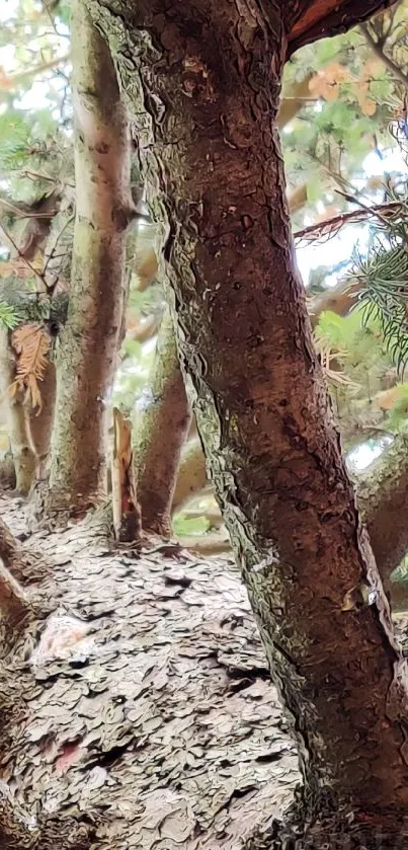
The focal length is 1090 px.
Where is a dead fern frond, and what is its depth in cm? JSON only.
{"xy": [30, 361], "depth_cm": 157.8}
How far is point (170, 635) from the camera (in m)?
1.223
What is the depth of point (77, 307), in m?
1.494
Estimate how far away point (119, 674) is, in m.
1.170
